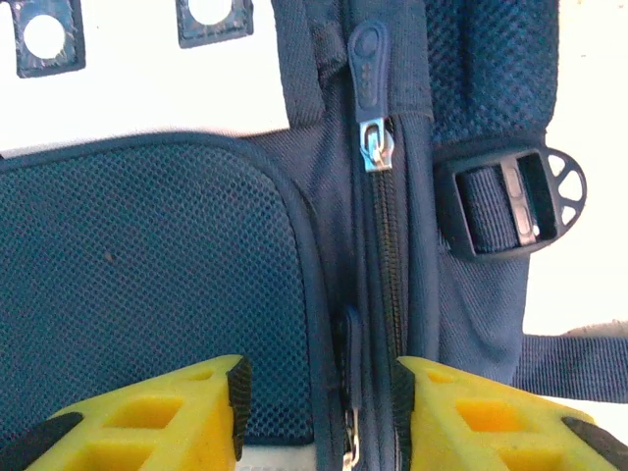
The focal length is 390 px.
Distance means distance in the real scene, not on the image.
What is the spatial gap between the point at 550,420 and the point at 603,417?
0.377 ft

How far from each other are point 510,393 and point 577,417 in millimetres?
10

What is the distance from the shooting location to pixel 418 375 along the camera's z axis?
78mm

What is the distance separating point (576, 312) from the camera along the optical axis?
146 millimetres

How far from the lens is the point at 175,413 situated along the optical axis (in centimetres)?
7.2

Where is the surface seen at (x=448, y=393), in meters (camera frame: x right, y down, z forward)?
(0.026, 0.029, 0.071)

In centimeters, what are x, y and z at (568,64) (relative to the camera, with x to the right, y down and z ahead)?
(9.9, -6.5, 14.6)

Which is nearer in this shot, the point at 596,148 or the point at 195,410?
the point at 195,410

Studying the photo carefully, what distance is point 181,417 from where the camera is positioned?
64 mm

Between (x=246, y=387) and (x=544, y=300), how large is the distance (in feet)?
0.392

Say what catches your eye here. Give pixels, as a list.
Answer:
- zipper (386,249)

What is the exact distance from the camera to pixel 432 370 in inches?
3.18

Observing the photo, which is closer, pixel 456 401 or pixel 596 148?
pixel 456 401

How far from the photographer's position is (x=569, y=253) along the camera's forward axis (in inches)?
5.74

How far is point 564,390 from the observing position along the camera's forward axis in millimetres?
146

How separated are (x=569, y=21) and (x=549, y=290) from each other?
10.3cm

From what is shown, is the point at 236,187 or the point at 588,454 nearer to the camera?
the point at 588,454

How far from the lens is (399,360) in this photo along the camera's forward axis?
88mm
